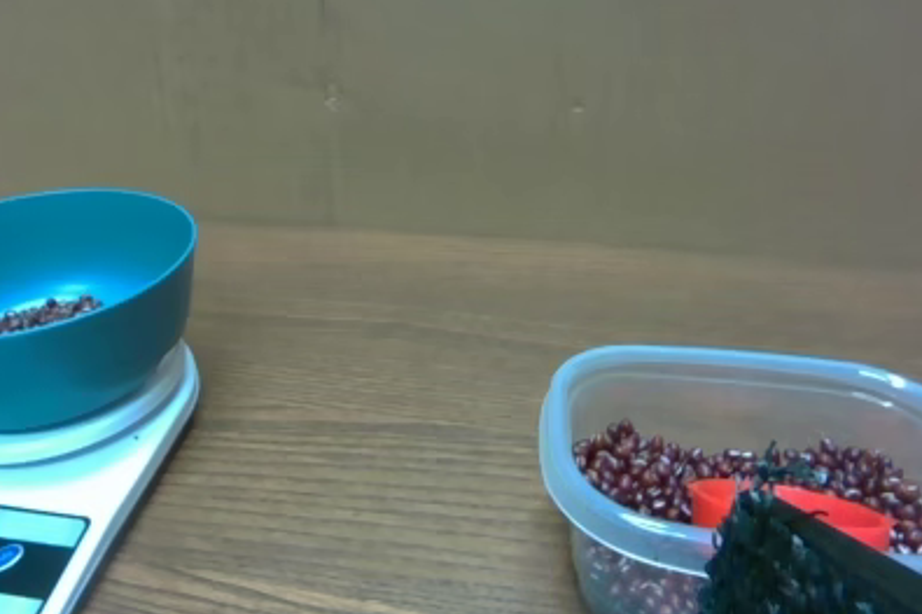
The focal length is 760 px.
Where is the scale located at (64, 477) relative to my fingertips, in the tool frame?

13.4 cm to the left, 16.7 cm down, 19.7 cm forward

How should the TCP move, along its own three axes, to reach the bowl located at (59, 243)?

17.9 cm to the left, 11.4 cm down, 33.9 cm forward

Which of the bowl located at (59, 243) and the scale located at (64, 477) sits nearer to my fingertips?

the scale

